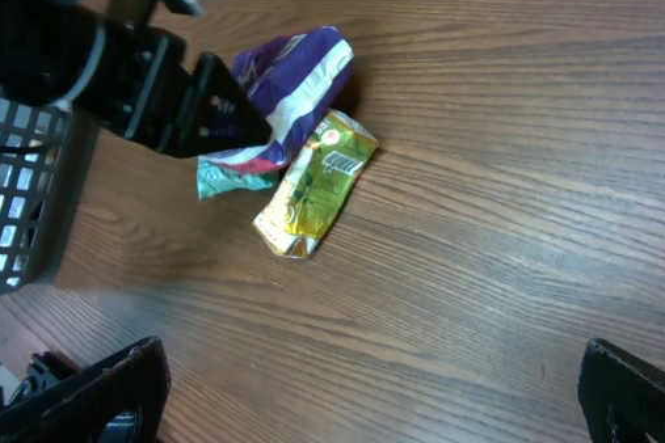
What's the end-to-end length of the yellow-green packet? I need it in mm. 133 millimetres.
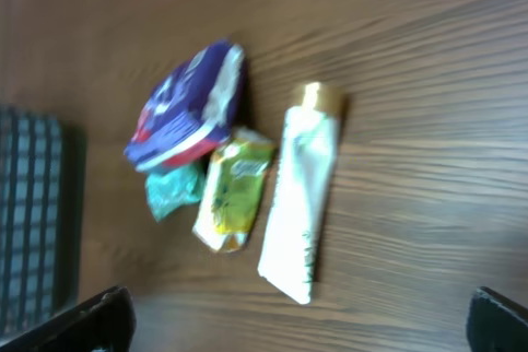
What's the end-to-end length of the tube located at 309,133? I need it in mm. 212 millimetres.
